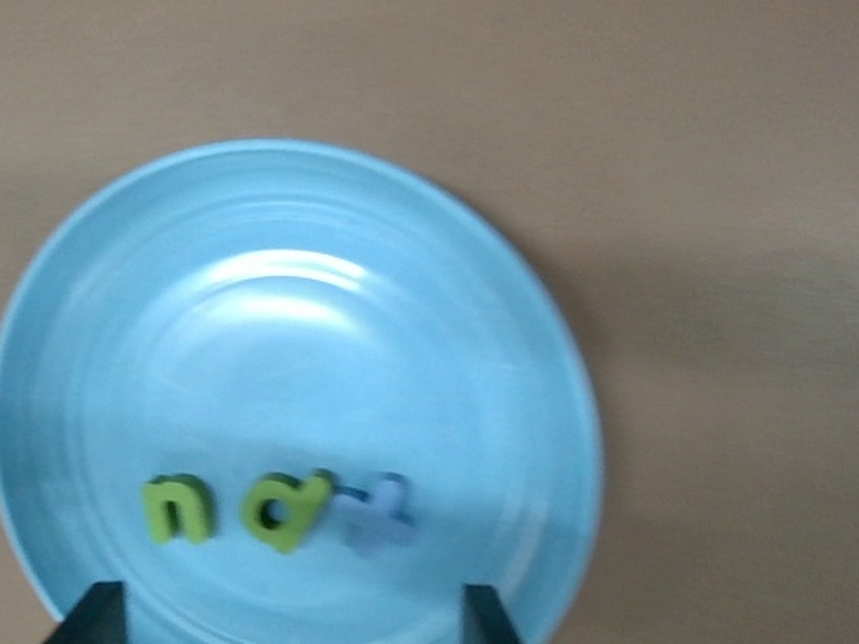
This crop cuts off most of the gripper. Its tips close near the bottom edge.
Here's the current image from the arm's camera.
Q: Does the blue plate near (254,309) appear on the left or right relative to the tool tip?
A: Left, judging by the image.
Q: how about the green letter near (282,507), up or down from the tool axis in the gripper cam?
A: Go up.
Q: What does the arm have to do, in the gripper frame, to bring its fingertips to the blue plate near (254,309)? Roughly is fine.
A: You'd move 2 cm to the left, 8 cm up and 6 cm forward.
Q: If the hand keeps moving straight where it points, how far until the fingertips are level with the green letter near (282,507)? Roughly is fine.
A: 7 cm from the fingertips.
